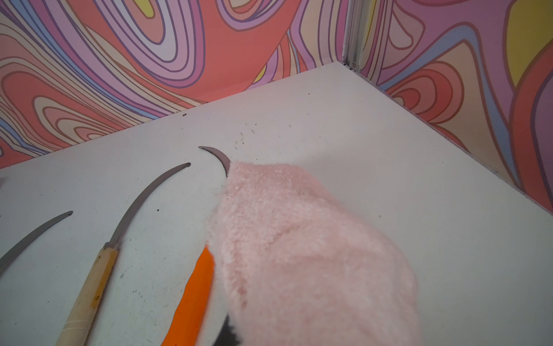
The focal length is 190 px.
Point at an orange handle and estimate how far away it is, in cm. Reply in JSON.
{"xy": [181, 335], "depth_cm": 19.2}
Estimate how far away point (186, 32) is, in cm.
42.4
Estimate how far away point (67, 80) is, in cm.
42.1
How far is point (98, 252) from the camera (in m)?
0.284
